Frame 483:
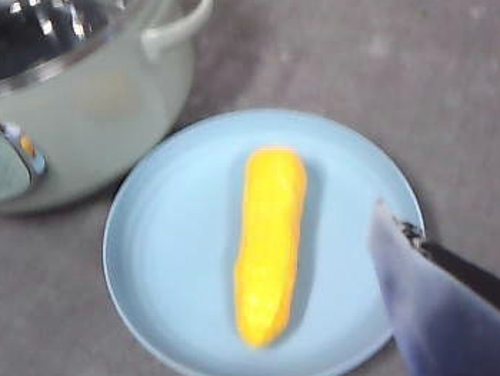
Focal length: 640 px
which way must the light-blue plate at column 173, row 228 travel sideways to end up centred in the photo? right
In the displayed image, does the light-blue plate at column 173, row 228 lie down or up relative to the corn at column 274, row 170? down
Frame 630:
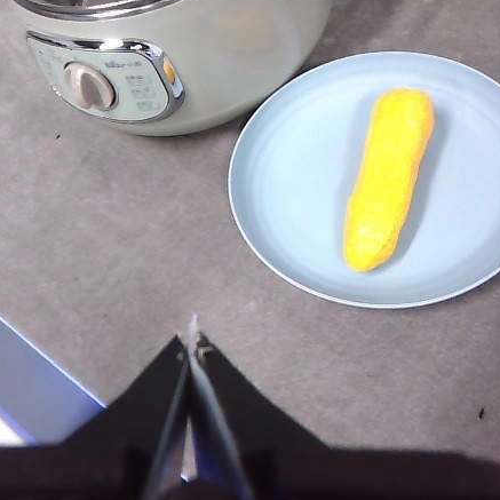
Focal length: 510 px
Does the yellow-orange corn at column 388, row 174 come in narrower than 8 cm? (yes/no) yes
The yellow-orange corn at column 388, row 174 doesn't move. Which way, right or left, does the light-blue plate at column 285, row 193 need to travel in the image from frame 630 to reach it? right
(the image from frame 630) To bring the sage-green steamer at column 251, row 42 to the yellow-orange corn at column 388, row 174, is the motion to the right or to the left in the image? right
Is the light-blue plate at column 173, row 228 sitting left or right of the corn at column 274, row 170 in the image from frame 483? left
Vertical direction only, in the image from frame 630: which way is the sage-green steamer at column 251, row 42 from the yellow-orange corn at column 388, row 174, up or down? up
